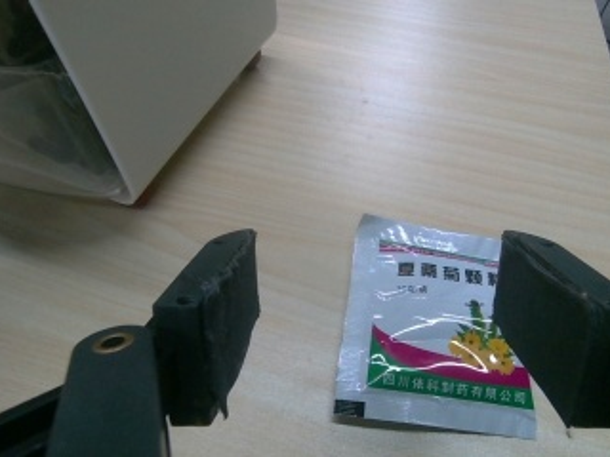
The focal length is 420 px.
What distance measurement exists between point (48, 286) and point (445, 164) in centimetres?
19.1

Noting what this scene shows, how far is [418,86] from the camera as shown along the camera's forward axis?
0.256 meters

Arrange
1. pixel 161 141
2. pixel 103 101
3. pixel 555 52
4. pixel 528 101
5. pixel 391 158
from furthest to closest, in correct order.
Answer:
pixel 555 52 → pixel 528 101 → pixel 391 158 → pixel 161 141 → pixel 103 101

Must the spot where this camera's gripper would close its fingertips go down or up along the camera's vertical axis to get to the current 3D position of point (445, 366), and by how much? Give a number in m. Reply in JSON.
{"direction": "down", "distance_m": 0.041}

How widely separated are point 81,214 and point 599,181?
0.259 m

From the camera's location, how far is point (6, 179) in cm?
17.8

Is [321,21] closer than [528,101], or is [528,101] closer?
[528,101]

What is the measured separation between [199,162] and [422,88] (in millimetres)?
144

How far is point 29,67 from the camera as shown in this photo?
127mm

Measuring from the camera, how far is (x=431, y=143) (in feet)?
0.736

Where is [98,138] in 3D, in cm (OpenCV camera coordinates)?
(-7.3, -3.2, 15.2)

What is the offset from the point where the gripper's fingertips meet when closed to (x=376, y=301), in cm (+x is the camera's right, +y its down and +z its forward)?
(1.0, 2.0, 5.0)

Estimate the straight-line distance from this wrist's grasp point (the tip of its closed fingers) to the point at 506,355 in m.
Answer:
0.074

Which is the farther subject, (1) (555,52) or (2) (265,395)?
(1) (555,52)

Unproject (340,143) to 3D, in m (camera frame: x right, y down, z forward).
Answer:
(0.020, -0.046, 0.225)

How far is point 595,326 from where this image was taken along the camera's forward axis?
0.063m

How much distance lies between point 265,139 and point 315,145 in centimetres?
2.7

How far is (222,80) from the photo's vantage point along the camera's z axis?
218mm

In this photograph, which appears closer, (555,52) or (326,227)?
(326,227)

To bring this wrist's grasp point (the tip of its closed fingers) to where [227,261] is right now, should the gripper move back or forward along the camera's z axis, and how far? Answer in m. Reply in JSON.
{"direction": "back", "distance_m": 0.027}

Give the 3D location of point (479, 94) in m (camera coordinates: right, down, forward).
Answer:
(0.110, -0.085, 0.251)

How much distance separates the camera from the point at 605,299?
0.064 m

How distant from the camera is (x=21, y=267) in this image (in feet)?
0.596

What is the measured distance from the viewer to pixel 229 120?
9.35 inches

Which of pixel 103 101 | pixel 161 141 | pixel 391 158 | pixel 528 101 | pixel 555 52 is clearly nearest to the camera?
pixel 103 101

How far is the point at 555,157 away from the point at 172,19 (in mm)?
201

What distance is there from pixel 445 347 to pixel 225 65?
0.171 m
